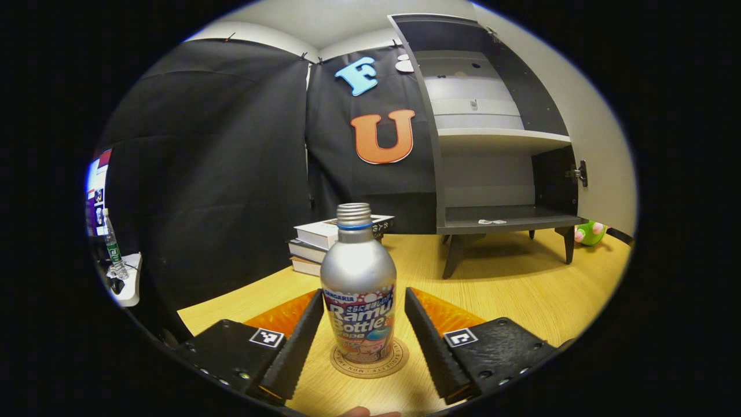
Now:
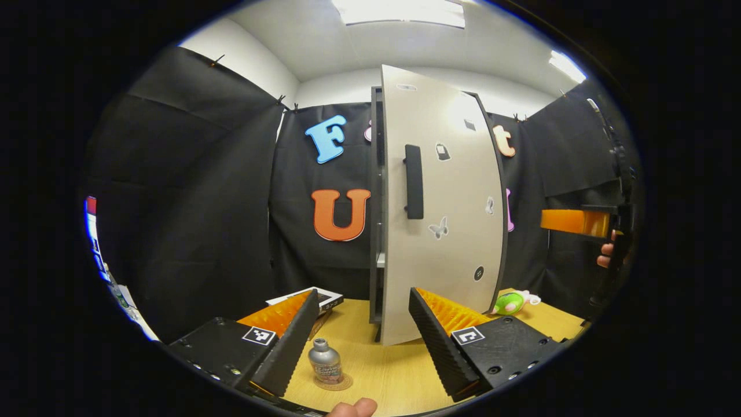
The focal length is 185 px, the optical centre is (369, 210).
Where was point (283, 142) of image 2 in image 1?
[314, 86]
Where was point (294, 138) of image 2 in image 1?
[325, 82]
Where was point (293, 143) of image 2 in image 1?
[324, 85]
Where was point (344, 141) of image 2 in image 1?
[377, 75]
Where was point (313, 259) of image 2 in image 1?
[359, 191]
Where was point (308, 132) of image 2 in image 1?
[338, 74]
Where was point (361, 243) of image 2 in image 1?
[413, 163]
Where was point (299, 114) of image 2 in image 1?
[325, 65]
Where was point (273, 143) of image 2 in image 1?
[304, 88]
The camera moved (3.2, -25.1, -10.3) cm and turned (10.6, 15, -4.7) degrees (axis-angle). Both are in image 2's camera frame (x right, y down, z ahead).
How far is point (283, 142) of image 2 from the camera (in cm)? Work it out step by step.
Match in image 1: (314, 86)
Lens distortion: too large to triangulate
Estimated depth ≈ 101.2 cm
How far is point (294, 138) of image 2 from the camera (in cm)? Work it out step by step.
Match in image 1: (325, 82)
Lens distortion: too large to triangulate
Estimated depth ≈ 103.0 cm
